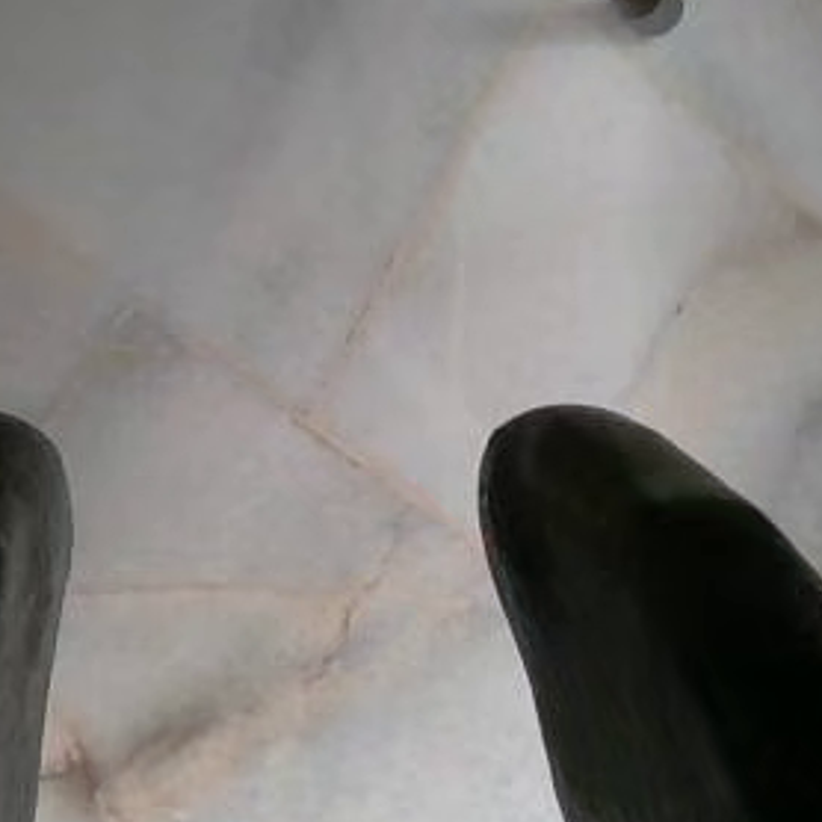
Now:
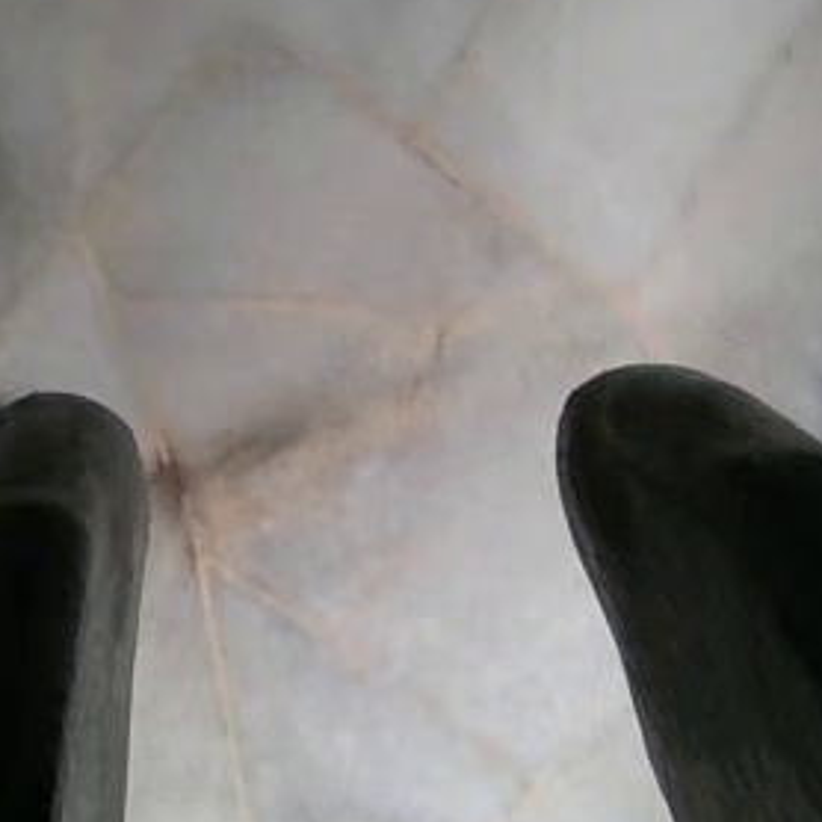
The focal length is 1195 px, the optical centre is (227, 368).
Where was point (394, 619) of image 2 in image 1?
out of view
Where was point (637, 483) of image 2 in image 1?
on the gripper
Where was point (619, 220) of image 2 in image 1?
hidden
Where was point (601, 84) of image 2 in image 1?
[495, 353]
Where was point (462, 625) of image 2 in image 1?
out of view
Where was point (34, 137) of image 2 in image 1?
out of view
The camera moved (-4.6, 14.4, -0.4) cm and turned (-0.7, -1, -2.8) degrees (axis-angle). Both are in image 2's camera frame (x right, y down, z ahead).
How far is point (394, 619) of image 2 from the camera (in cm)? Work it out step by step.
In image 1: out of view, so can't triangulate
Depth ≈ 64.4 cm
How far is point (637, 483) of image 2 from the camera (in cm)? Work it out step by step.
In image 1: it moves with the camera, so can't triangulate
Depth ≈ 8.8 cm
